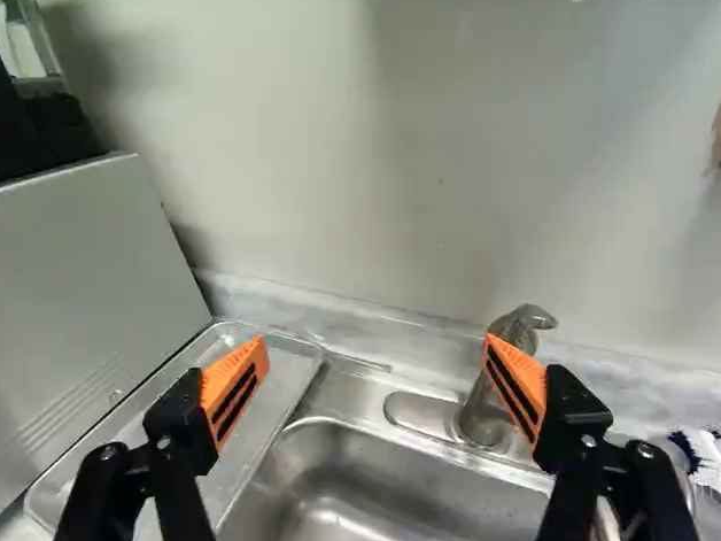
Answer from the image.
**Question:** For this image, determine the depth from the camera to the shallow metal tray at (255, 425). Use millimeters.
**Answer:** 382 millimeters

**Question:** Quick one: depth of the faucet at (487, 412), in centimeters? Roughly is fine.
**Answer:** 30 centimeters

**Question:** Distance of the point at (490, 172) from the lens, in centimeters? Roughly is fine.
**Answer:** 30 centimeters

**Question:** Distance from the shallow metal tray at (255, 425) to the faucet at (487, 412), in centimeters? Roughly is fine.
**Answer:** 31 centimeters

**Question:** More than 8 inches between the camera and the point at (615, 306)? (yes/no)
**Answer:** yes

